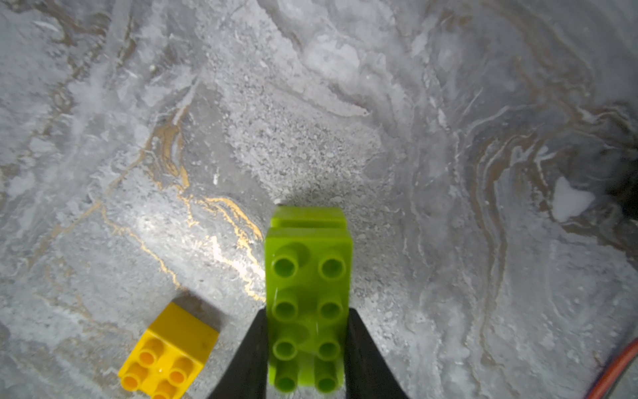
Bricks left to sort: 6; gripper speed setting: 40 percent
How far does the camera sit from the lime brick at <307, 300>?
8.3 cm

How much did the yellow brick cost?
I can't tell from the photo.

Is the spot at pixel <385, 320> less than 10 cm away from where the picture was taken?
no

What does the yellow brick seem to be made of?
It looks like plastic.

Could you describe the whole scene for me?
A gripper with dark fingers is at a green studded toy brick above a grey, marble-patterned surface. A yellow studded brick lies nearby, and part of a reddish cord-like thing shows at the right edge.

Which of the spot at pixel <209, 26> and the spot at pixel <63, 361> is at the greater distance from the camera?
the spot at pixel <63, 361>

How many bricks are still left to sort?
6 bricks

